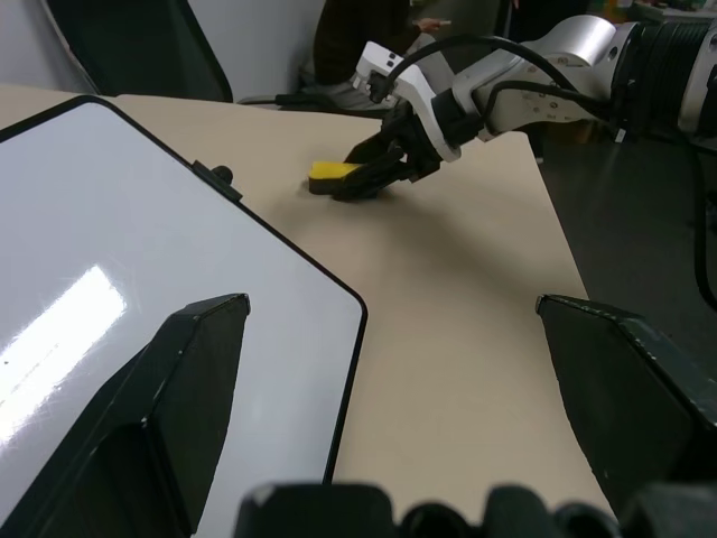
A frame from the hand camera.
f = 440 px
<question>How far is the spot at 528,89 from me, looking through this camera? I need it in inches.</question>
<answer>13.0 inches</answer>
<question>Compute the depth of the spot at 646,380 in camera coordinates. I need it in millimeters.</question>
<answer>66 millimeters</answer>
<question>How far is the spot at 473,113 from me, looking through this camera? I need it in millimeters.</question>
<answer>372 millimeters</answer>
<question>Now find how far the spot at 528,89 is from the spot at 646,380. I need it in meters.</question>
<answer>0.317 meters</answer>
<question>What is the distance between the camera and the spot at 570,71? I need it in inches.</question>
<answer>12.3 inches</answer>
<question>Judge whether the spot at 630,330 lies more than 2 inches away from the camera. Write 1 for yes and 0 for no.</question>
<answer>1</answer>
